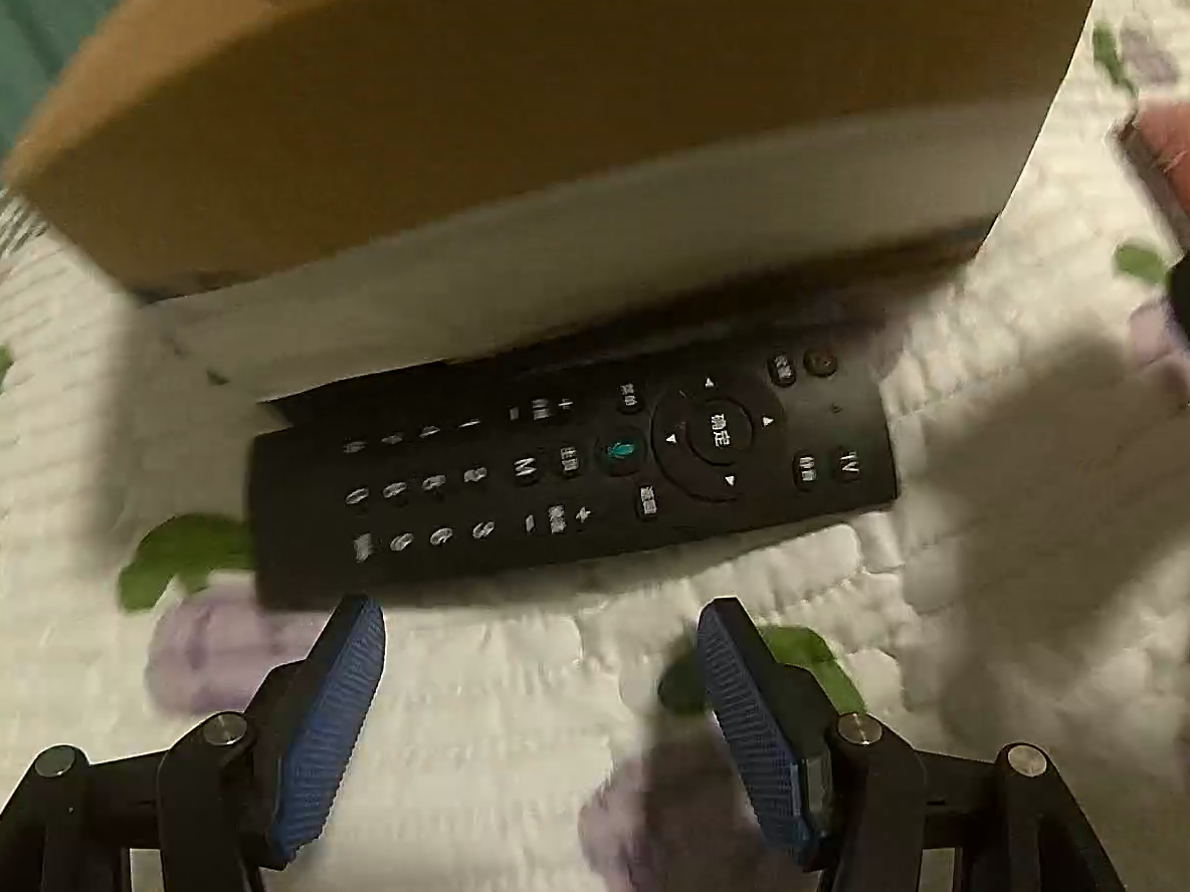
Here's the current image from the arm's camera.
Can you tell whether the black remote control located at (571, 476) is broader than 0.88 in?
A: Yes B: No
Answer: A: Yes
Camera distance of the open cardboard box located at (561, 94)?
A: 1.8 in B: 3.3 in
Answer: B: 3.3 in
